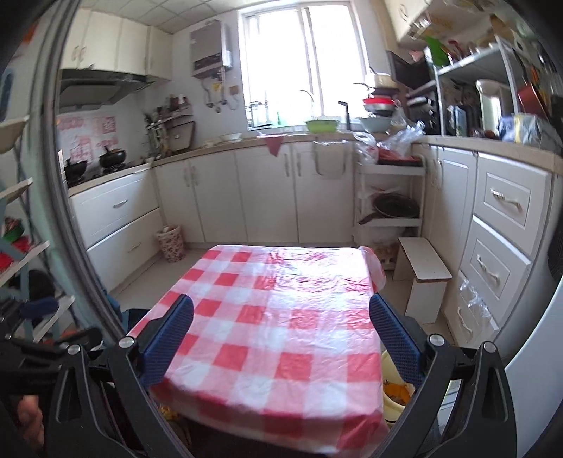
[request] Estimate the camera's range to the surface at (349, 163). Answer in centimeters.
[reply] 118.6 cm
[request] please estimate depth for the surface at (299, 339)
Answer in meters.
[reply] 0.355 m
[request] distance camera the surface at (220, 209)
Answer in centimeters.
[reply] 151.0 cm
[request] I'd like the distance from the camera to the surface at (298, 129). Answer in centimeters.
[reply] 169.8 cm
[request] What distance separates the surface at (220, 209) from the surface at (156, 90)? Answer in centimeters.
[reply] 166.2 cm
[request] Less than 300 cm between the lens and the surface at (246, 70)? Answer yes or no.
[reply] Yes
